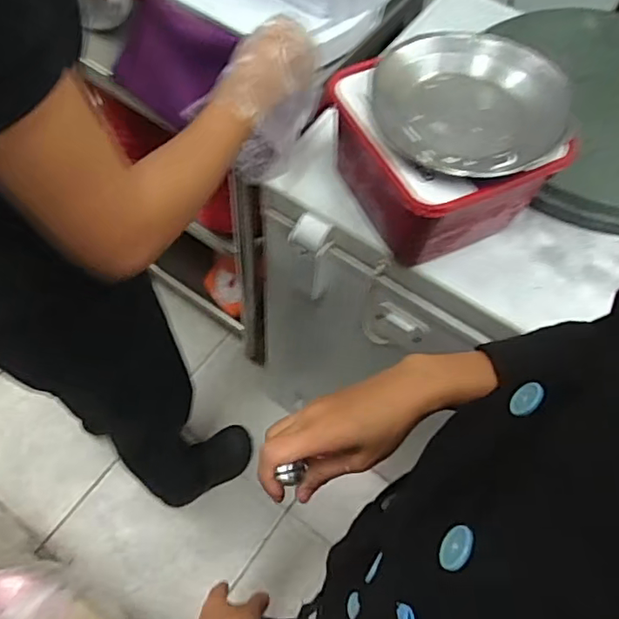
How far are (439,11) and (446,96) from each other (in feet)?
1.147

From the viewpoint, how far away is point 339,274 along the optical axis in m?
0.745

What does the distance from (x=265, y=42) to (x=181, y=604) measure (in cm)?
114.2

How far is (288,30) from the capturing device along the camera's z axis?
56.9 centimetres

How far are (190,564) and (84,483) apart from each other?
0.323 m

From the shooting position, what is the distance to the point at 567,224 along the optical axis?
69.4 cm

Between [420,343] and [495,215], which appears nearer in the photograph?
[495,215]

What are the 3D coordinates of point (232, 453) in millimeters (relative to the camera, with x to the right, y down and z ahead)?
(-184, 344, 1329)

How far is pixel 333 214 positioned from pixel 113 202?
13.29 inches

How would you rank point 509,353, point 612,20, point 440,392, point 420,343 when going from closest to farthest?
point 440,392 < point 509,353 < point 420,343 < point 612,20

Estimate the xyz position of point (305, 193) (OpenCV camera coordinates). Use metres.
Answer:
(-0.006, -0.142, 0.689)

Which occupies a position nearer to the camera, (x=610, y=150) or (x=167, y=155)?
(x=167, y=155)

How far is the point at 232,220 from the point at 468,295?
518mm

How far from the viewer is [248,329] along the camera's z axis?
4.412 feet

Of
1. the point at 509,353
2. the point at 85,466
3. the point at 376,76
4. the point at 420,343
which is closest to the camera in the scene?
the point at 509,353

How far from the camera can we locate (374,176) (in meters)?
0.595

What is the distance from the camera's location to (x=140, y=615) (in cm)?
117.6

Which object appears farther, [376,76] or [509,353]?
[376,76]

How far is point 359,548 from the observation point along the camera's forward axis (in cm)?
43.8

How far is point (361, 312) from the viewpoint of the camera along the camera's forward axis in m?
0.802

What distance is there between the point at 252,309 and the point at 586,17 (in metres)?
0.820

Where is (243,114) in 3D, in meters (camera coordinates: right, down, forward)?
(-0.061, -0.180, 0.514)

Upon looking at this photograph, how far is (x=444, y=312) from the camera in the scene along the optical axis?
675 millimetres
